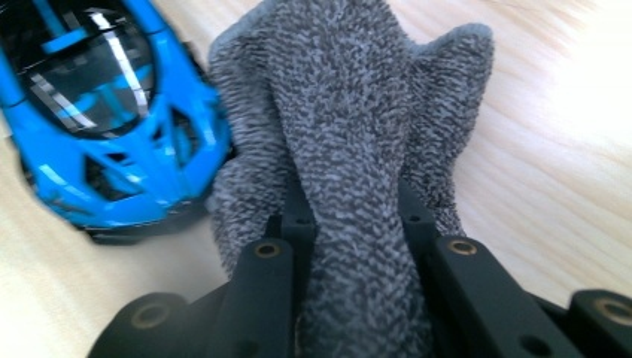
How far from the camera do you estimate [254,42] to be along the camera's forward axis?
8.9cm

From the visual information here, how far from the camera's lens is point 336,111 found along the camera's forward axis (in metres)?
0.080

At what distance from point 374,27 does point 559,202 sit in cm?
10.6

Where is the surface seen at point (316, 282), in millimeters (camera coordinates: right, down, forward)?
(0, 22, 69)

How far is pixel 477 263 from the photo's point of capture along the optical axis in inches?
2.52

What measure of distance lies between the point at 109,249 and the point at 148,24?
82 mm

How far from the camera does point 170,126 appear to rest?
108 millimetres

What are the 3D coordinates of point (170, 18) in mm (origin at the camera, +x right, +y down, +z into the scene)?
(-67, -74, 150)

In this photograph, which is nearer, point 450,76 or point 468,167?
point 450,76

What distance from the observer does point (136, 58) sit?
0.111 metres

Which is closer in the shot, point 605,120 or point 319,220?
point 319,220

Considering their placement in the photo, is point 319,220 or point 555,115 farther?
point 555,115

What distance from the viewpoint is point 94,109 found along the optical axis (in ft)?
0.348

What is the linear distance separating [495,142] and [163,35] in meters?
0.137

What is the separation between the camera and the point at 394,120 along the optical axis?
0.083m

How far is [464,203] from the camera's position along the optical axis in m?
0.127

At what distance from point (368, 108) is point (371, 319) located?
0.048m
